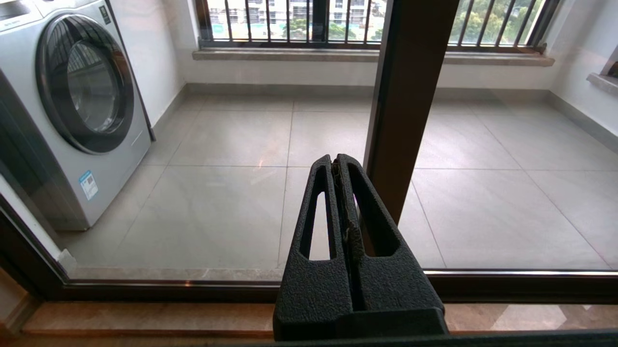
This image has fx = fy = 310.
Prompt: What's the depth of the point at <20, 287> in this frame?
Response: About 889 millimetres.

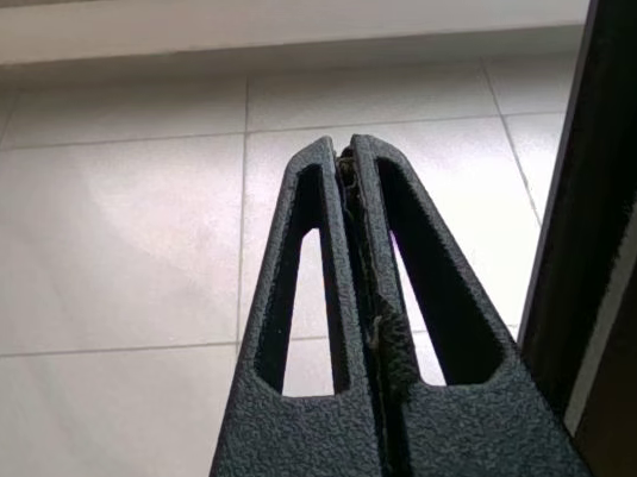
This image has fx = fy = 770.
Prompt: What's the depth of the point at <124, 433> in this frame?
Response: About 1263 millimetres.

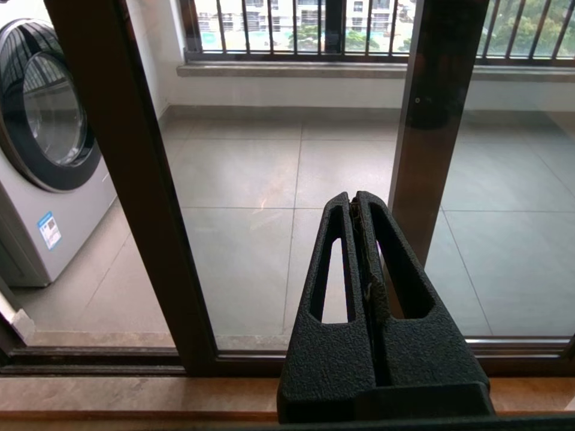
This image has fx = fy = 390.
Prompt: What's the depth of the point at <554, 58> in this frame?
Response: About 436 millimetres.

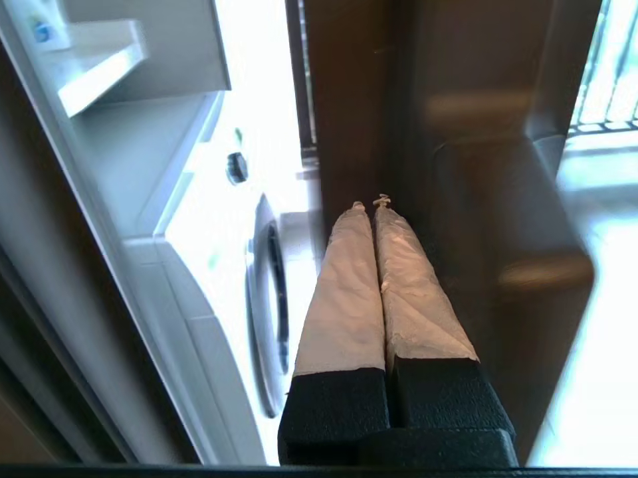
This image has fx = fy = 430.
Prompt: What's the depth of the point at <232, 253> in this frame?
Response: About 718 millimetres.

